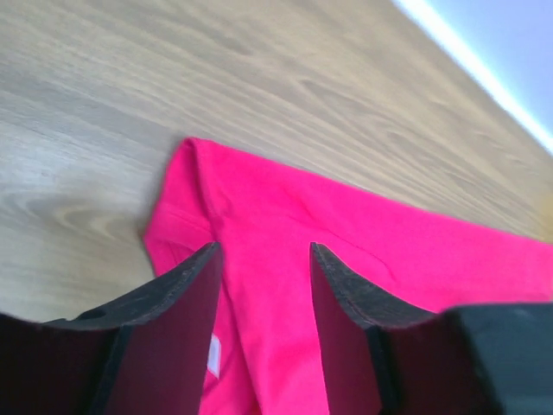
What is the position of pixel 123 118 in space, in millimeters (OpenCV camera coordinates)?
(-106, -65, 230)

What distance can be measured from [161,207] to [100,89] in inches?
3.42

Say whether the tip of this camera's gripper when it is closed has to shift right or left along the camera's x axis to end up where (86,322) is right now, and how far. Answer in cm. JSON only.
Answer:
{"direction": "left", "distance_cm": 3.2}

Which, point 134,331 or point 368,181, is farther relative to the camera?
point 368,181

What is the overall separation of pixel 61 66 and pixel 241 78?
12.5 centimetres

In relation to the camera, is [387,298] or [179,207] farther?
[179,207]

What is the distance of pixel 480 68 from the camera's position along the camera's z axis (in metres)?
0.44

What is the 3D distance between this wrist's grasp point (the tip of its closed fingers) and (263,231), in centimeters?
13.0

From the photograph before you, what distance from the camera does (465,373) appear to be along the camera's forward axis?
3.4 centimetres

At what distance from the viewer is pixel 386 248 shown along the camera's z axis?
356mm

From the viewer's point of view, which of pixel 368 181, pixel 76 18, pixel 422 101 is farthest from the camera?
pixel 422 101

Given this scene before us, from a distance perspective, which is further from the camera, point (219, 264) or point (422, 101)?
point (422, 101)

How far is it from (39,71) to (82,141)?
0.05 meters

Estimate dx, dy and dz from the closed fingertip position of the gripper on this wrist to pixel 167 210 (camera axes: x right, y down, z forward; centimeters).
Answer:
(-7.3, -1.8, 8.9)

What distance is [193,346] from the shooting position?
0.10m

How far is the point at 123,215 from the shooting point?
232 mm

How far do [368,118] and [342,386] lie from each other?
0.31m

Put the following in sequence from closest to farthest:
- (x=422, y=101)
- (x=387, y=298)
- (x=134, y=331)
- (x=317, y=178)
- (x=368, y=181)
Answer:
(x=134, y=331) → (x=387, y=298) → (x=317, y=178) → (x=368, y=181) → (x=422, y=101)

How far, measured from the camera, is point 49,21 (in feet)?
0.68

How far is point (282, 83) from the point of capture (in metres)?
0.29

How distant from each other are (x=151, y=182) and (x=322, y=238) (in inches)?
6.14

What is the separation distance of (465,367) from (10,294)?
9.80 inches

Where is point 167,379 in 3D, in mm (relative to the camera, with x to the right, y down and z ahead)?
(-26, 39, 77)

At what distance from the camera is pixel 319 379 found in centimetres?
31.2

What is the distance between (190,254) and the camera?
0.25 m

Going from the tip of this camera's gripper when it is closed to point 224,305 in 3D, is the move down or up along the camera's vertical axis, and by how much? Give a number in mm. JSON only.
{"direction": "down", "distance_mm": 58}

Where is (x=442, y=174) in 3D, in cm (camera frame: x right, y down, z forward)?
(20.1, -4.7, 41.3)
